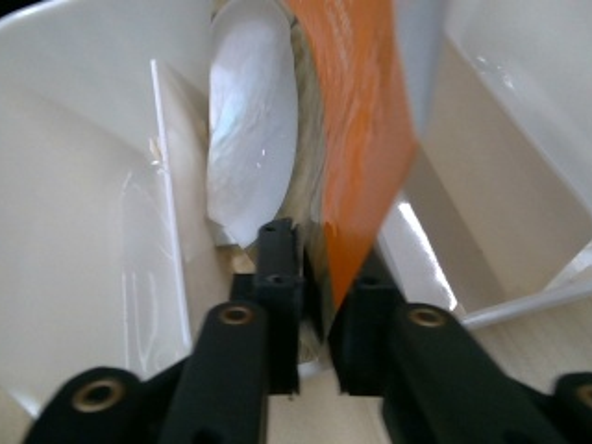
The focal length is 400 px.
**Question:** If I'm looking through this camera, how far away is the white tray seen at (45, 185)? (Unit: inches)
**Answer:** Around 6.2 inches

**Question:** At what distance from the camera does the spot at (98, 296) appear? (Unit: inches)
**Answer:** Around 6.5 inches

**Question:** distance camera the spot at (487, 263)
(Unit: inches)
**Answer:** Around 6.4 inches

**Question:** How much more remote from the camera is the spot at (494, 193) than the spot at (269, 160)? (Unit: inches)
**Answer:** Around 1.0 inches

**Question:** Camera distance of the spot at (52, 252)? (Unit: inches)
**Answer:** Around 5.8 inches

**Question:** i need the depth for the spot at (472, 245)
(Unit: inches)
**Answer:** Around 6.6 inches

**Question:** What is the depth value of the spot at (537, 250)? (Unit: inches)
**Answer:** Around 5.1 inches

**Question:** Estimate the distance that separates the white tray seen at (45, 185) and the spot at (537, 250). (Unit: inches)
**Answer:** Around 7.1 inches

